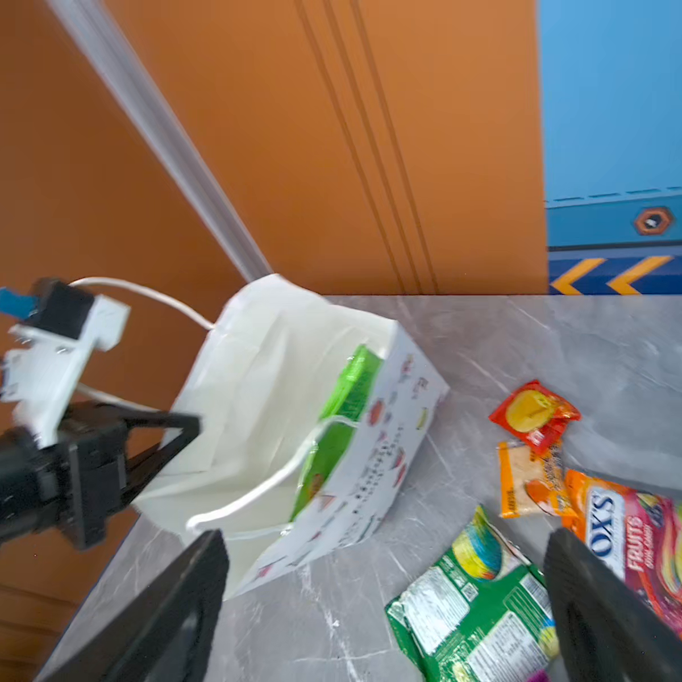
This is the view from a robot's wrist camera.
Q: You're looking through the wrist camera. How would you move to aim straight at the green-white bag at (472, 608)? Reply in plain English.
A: That's 90 mm right and 314 mm down.
